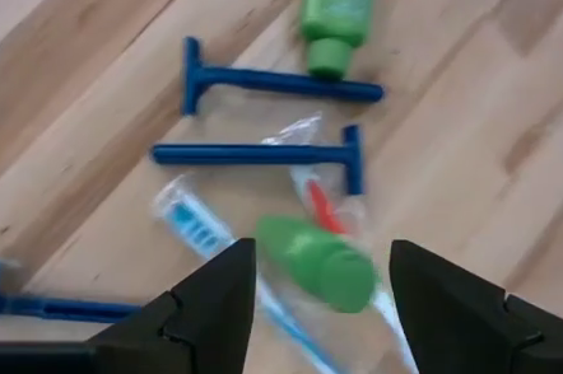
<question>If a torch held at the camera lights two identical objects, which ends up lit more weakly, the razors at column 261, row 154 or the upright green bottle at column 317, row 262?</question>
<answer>The razors</answer>
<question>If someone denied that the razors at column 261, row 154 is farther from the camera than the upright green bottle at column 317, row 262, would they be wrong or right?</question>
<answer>Wrong</answer>
